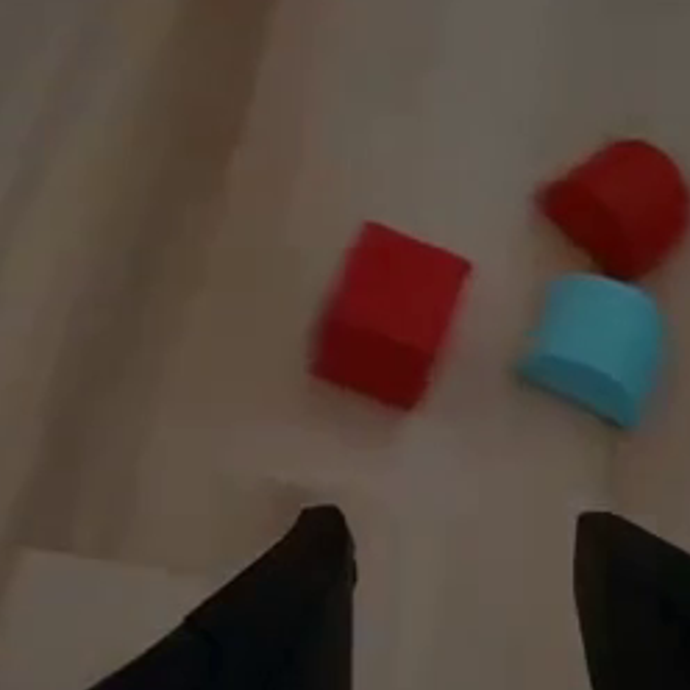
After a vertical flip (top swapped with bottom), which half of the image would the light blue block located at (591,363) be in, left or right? Right
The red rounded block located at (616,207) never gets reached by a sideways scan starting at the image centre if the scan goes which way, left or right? Left
